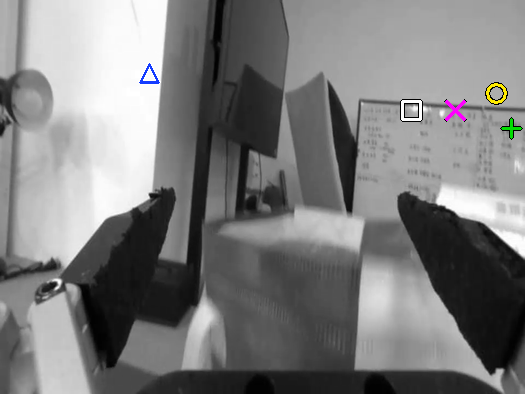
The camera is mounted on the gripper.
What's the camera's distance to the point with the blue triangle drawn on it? 0.81 m or so.
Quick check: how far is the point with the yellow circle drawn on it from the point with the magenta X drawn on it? roughly 0.41 m
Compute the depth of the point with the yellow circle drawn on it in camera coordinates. Close to 2.37 m.
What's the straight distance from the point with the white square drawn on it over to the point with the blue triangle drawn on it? 2.36 m
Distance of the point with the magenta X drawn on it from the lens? That's 2.34 m.
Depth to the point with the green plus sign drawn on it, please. I'd estimate 2.26 m.
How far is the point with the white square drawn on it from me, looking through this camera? I'd say 2.42 m.
